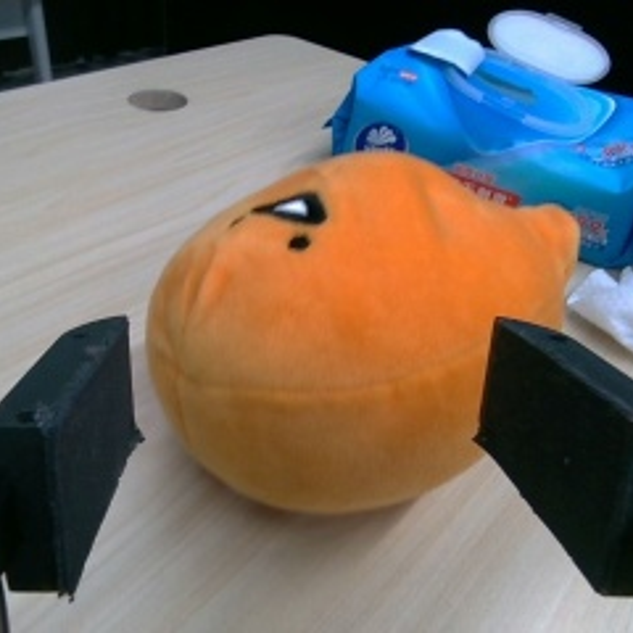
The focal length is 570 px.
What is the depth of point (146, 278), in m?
0.298
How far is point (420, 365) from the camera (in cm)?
14.2
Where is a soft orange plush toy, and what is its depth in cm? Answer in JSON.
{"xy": [333, 294], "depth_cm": 14.1}
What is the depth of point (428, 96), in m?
0.353
